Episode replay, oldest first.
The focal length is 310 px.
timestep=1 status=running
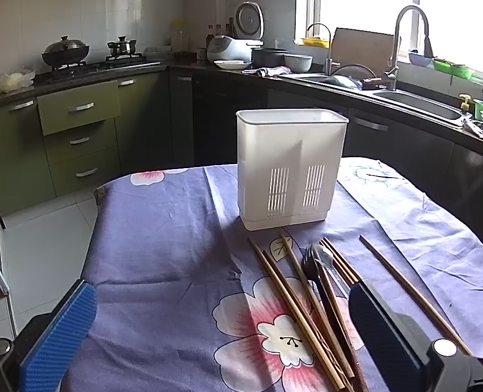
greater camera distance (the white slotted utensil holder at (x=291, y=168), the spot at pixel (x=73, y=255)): spot at pixel (x=73, y=255)
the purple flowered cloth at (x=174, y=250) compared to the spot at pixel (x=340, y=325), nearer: spot at pixel (x=340, y=325)
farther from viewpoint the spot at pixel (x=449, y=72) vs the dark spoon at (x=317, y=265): spot at pixel (x=449, y=72)
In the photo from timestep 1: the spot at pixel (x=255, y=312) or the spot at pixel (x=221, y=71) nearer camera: spot at pixel (x=255, y=312)
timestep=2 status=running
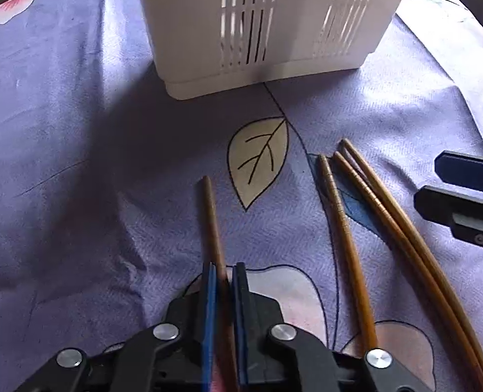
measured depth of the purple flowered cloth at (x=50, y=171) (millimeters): 140
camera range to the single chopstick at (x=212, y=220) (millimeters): 137
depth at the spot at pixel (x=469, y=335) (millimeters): 118
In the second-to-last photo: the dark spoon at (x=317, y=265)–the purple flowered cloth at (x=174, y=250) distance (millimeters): 182
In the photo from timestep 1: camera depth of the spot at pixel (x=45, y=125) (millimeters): 1364
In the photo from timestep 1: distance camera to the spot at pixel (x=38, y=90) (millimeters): 1333
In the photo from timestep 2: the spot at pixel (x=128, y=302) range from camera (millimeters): 121
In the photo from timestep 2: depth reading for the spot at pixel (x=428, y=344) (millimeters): 122
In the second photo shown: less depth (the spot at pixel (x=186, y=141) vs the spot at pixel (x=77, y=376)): spot at pixel (x=77, y=376)
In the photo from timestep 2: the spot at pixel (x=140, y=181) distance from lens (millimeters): 142
